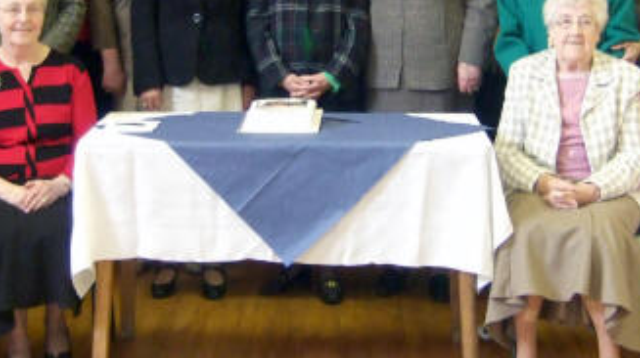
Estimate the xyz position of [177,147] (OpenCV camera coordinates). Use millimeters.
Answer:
(-384, -84, 3665)

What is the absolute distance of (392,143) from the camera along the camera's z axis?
3.67 meters

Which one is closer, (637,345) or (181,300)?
(637,345)

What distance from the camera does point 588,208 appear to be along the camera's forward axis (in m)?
3.75

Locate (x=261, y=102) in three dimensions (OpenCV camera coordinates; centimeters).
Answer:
(-17, -22, 392)

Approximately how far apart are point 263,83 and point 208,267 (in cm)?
74

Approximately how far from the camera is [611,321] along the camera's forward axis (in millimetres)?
3676

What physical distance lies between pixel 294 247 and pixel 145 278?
1392 mm

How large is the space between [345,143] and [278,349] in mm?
823

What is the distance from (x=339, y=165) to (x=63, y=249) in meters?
0.79

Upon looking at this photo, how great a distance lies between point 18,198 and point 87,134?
260mm

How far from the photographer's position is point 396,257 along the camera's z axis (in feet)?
12.2

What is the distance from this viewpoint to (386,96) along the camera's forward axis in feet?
14.9

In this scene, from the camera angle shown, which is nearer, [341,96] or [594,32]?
[594,32]

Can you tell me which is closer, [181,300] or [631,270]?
[631,270]

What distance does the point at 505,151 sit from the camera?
3.90 meters

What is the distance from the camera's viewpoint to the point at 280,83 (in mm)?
4421

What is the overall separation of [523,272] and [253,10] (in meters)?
1.37

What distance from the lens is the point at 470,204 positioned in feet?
12.0

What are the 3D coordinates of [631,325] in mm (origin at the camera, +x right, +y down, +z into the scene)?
(819, 386, 3680)

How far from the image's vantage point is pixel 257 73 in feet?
14.9
